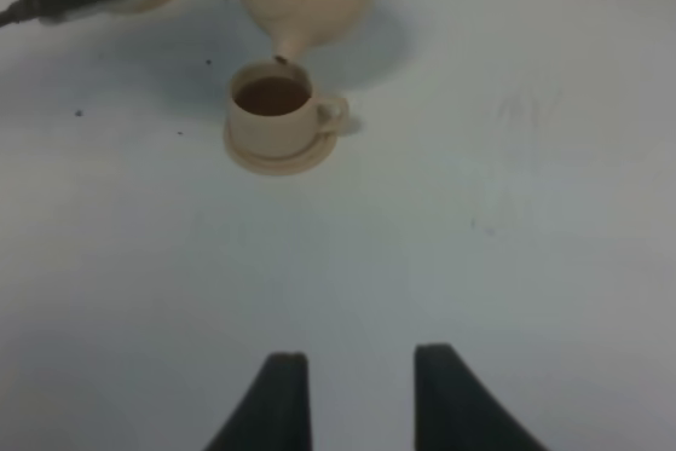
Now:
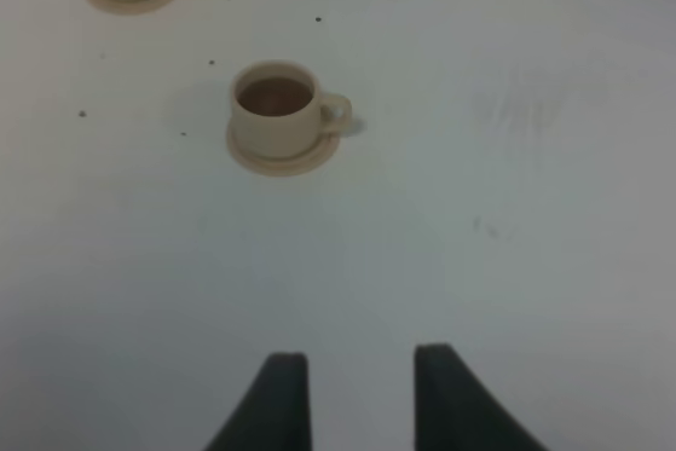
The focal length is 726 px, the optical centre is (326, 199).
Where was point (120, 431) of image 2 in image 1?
[116, 431]
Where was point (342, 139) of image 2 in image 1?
[340, 138]
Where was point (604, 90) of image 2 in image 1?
[601, 88]
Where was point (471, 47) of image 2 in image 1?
[468, 46]
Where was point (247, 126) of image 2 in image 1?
[244, 125]
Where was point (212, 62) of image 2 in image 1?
[208, 61]
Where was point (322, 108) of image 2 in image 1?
[319, 107]
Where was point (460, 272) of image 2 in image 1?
[457, 272]
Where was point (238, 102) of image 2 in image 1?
[235, 102]
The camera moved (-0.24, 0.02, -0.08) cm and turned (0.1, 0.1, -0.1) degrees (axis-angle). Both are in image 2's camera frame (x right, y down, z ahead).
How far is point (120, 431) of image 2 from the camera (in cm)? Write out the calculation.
Match in image 1: (116, 431)
Lens distortion: small
Without the rotation = (116, 431) rotated by (-0.1, -0.1, 0.1) degrees = (114, 432)
Disparity in x = 114 - 120 = -6 px, too small to triangulate
Estimated depth ≈ 35.5 cm
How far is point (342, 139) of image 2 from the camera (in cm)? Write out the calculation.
Match in image 1: (340, 138)
Lens distortion: small
Without the rotation = (340, 138) rotated by (-0.1, -0.1, 0.1) degrees = (339, 139)
Disparity in x = 339 - 342 = -3 px, too small to triangulate
Estimated depth ≈ 47.8 cm
